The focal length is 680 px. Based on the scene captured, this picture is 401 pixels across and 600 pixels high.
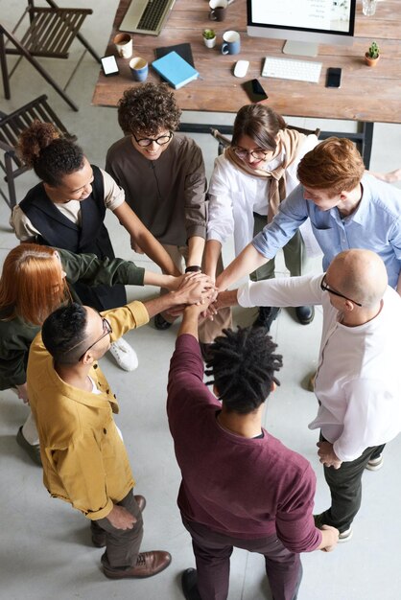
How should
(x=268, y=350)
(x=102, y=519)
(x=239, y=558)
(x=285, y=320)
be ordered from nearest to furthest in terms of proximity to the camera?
(x=268, y=350) < (x=102, y=519) < (x=239, y=558) < (x=285, y=320)

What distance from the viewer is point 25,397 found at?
2.98 metres

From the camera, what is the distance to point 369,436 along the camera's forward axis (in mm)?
2191

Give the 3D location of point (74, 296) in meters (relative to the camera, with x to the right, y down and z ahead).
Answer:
(-0.51, -0.01, 2.75)

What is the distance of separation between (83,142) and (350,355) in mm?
3094

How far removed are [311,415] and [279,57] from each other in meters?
2.03

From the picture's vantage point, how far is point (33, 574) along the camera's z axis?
295 cm

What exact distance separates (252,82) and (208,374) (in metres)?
2.34

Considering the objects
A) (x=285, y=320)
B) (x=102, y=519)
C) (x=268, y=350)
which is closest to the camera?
(x=268, y=350)

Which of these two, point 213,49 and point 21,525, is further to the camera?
point 213,49

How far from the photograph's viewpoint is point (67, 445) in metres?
2.09

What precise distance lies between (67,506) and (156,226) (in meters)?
1.37

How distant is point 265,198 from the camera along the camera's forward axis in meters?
3.07

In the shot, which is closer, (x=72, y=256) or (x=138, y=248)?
(x=72, y=256)

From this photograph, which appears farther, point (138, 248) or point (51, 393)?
point (138, 248)

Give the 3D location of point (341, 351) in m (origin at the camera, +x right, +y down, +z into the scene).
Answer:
(0.45, 0.16, 2.17)

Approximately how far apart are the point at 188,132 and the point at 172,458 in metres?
2.26

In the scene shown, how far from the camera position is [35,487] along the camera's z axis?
10.5 feet

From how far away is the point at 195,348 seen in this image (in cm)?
220

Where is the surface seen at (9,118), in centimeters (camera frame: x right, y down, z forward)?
(-117, -111, 417)

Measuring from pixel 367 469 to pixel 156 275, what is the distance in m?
1.31

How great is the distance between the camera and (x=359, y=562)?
289cm

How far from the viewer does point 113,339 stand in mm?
2549
